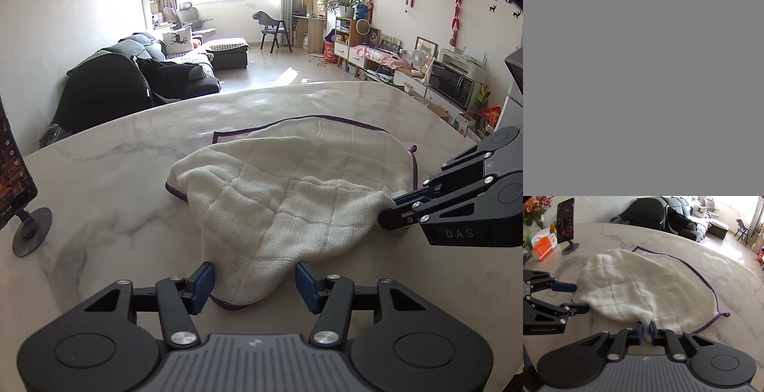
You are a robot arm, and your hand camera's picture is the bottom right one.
Looking through the camera, the phone located at x=565, y=230 is about 26.1cm away.
Looking through the camera, the point at x=581, y=265 is about 27.4cm away.
Looking through the camera, the point at x=553, y=317 is about 9.7cm away.
Looking through the camera, the point at x=644, y=286 is about 21.6cm away.
Looking through the camera, the point at x=559, y=287 is about 16.0cm away.
